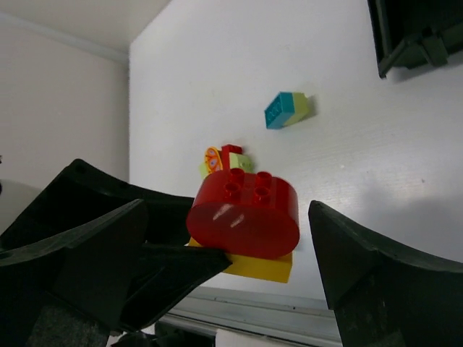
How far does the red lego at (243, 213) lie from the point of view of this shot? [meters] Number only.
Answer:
0.147
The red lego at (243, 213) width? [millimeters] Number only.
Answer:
55
